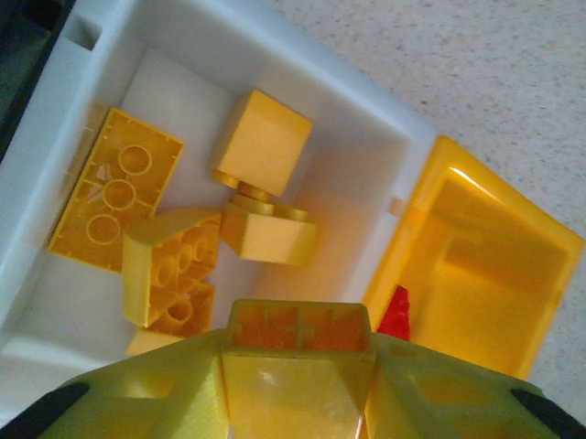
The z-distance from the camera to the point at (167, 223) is 14.7 cm.
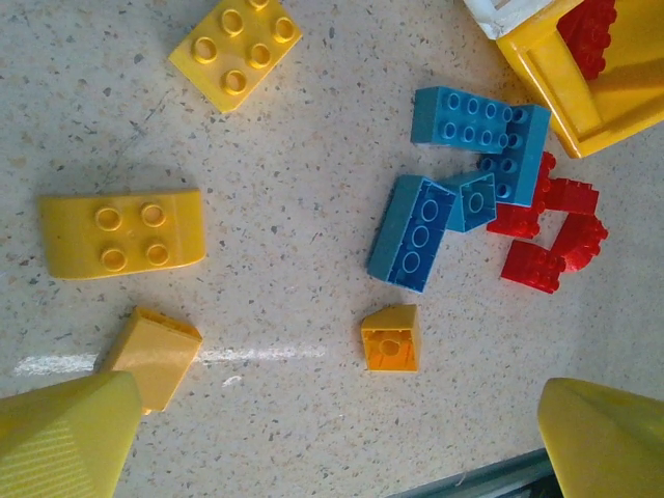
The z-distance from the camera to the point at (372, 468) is 29.0 cm.
